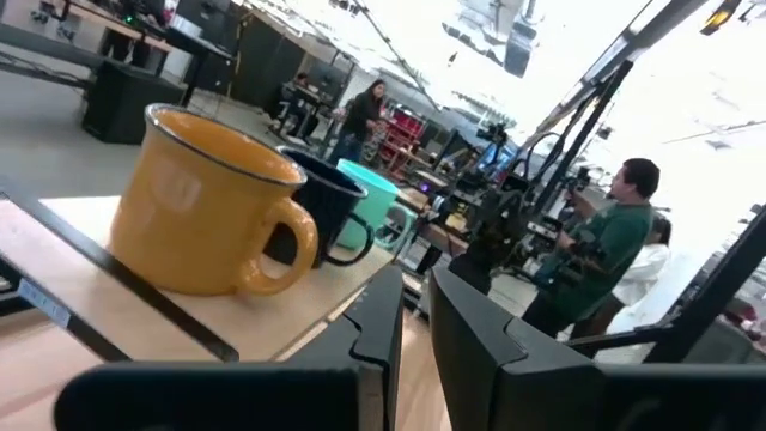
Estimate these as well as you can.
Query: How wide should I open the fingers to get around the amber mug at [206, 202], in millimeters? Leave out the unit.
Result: 122
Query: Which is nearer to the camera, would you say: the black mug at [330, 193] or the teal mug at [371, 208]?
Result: black mug
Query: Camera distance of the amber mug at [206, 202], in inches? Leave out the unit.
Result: 9.1
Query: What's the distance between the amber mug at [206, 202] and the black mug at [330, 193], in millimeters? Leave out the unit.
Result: 133
